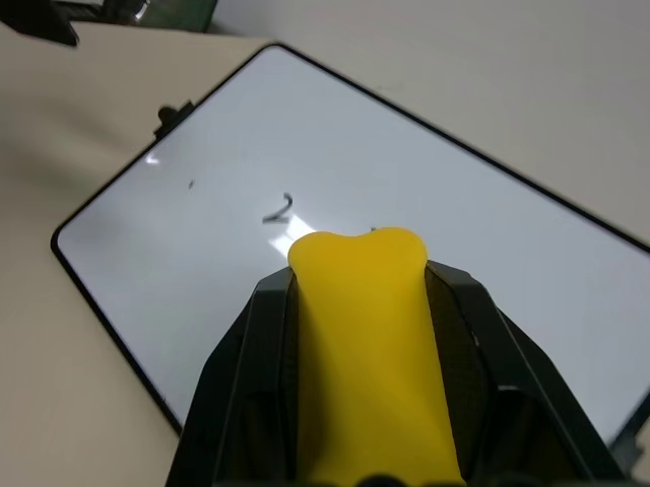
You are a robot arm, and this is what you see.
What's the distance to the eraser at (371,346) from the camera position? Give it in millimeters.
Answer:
Around 86 millimeters.
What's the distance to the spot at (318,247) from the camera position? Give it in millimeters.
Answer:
Around 99 millimeters.
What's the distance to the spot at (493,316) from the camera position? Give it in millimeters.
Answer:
Around 70 millimeters.
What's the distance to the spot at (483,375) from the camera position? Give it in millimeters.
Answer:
Around 62 millimeters.
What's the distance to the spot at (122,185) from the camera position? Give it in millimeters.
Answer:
Around 237 millimeters.
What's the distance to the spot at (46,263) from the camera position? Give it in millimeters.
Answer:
Around 226 millimeters.
